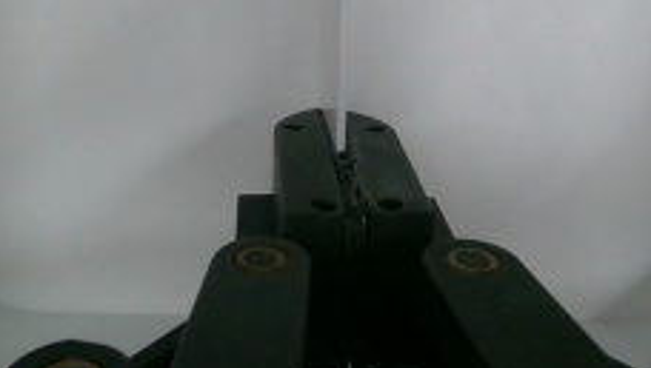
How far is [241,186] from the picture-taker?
0.595 ft

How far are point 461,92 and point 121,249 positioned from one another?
113 millimetres

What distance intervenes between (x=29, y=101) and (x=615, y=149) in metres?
0.176

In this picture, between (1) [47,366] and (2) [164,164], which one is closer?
(1) [47,366]

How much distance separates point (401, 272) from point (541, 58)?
5.10 inches

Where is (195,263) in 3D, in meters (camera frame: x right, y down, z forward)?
(-0.039, 0.024, 0.185)

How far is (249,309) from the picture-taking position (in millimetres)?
66

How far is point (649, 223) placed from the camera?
7.56 inches

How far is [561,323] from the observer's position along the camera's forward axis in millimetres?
67

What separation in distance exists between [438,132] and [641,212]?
0.210 feet

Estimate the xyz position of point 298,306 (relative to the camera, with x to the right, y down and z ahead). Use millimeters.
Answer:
(-3, 13, 66)

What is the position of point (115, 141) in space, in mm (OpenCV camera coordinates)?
(-62, -13, 179)

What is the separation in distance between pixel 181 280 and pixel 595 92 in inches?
5.38

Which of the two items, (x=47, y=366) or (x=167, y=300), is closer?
(x=47, y=366)

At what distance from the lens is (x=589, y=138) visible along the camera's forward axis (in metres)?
0.193

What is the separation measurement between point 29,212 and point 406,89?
4.71 inches

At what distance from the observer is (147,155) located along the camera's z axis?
0.591ft

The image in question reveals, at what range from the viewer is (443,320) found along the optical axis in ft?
0.230

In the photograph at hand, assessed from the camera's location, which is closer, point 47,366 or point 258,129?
point 47,366

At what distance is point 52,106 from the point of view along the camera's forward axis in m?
0.177

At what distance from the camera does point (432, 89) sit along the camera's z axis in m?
0.189
